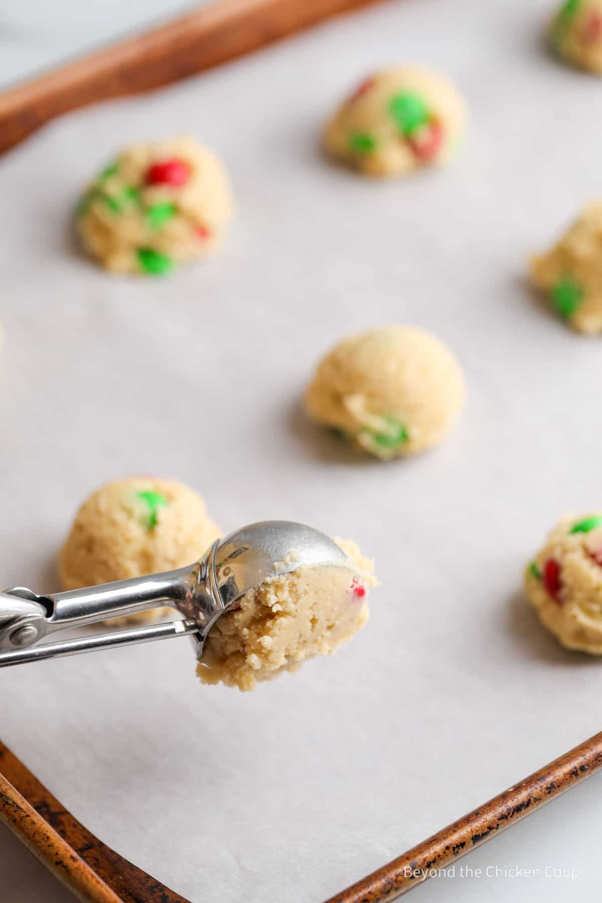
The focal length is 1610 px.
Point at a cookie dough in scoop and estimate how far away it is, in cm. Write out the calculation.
Position in the image: (289, 622)
Opposite edges: (198, 676), (372, 570)
Size in pixels = √((372 - 198)² + (676 - 570)²) = 204 px
Physical size ≈ 4.5 cm
Distance = focal length · physical size / size in pixels = 1610 · 4.5 / 204 = 35.5 cm
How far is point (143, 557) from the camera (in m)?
0.409
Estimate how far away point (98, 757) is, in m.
0.378
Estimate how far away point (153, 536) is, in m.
0.408
